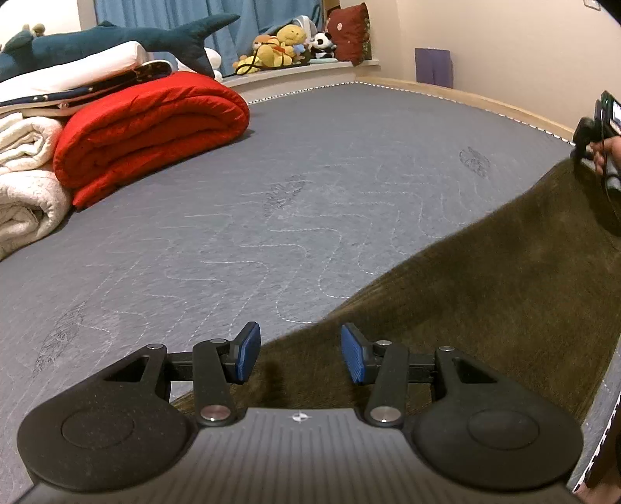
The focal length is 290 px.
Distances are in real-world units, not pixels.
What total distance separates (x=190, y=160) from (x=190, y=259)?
0.47 meters

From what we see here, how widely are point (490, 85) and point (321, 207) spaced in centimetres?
134.6

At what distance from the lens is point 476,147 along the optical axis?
570mm

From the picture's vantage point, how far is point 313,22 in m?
1.60

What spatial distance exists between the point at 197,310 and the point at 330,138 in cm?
56.2

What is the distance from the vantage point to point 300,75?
4.230 ft

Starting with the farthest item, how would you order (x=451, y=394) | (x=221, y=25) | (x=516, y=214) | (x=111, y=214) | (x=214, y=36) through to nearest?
(x=214, y=36), (x=221, y=25), (x=111, y=214), (x=516, y=214), (x=451, y=394)

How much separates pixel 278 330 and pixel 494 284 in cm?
22.0

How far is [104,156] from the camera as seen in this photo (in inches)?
24.12

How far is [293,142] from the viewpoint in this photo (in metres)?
0.70

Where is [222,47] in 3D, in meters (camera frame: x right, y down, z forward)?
(-0.522, -1.421, 1.497)

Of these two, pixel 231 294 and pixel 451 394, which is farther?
pixel 231 294

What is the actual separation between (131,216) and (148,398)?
0.59 metres

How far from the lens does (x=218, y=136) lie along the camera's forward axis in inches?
29.87

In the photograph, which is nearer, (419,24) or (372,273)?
(372,273)

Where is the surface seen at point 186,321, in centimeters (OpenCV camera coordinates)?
(-12.8, 6.9, 30.3)

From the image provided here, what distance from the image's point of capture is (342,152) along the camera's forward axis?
603mm

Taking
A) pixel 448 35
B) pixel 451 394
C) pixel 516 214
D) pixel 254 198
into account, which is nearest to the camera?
pixel 451 394

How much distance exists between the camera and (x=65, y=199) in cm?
59.6

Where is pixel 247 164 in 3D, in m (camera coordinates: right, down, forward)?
(-0.123, -0.219, 0.632)

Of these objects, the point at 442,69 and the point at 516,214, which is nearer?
the point at 516,214

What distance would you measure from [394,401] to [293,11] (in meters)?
2.37

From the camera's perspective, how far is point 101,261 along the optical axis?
0.42 metres
